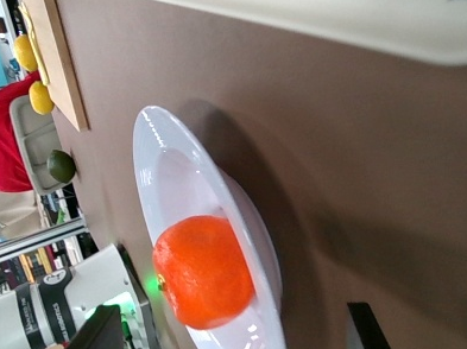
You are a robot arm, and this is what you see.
the orange at x=199, y=262 or the plate at x=181, y=183 closer to fingers
=> orange
